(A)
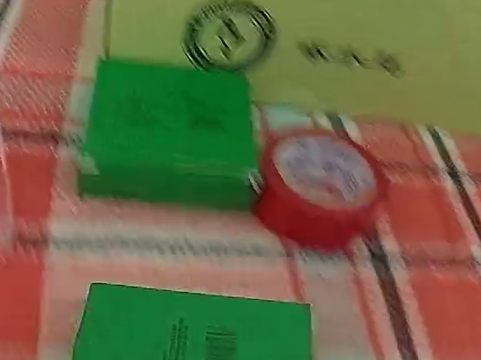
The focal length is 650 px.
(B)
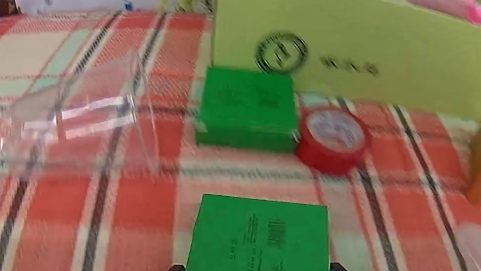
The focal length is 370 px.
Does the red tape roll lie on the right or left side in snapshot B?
right
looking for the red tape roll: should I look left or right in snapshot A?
right
